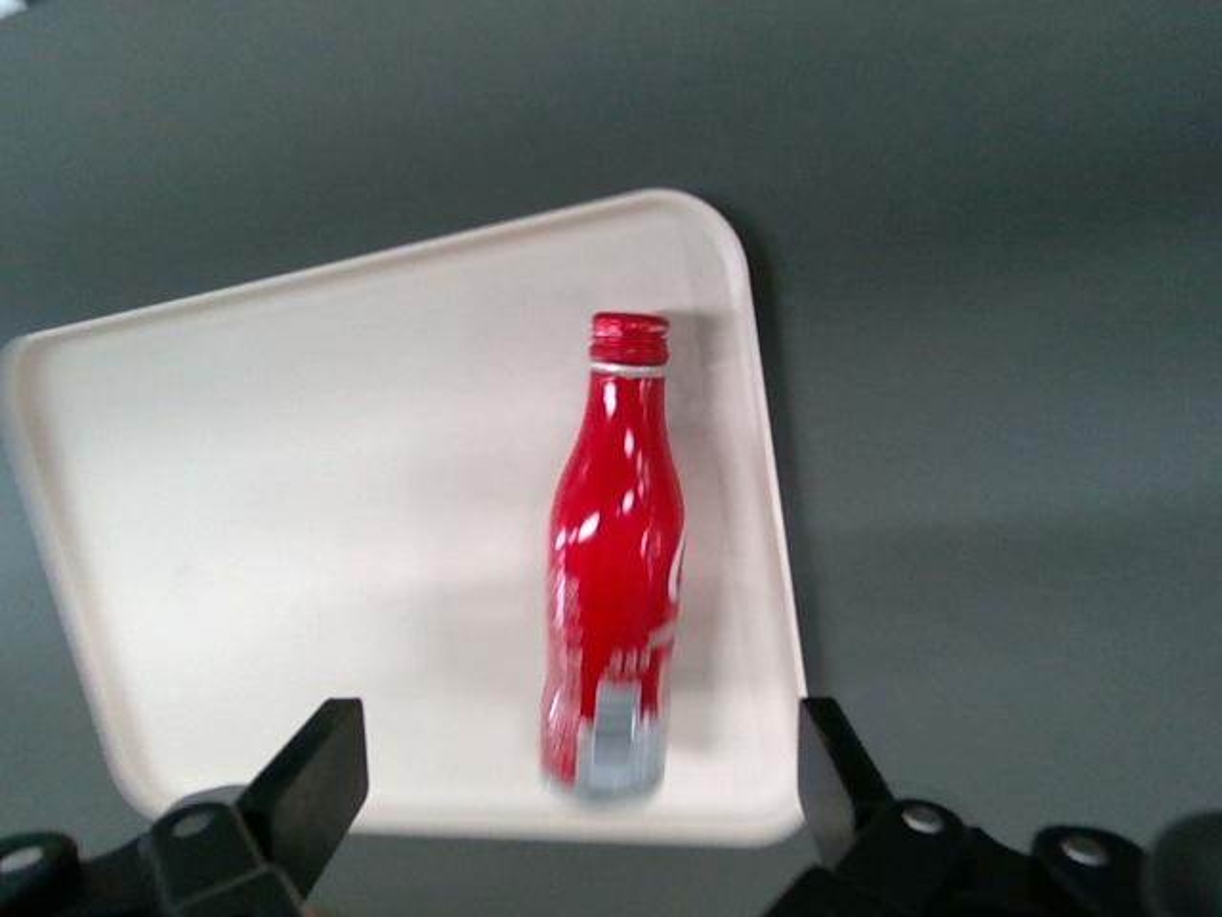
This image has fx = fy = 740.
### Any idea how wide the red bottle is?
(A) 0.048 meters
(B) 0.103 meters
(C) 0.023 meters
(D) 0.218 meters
(A)

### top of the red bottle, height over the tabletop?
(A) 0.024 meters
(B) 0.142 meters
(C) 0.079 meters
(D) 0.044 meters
(D)

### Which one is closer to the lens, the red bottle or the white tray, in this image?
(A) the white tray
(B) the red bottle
(B)

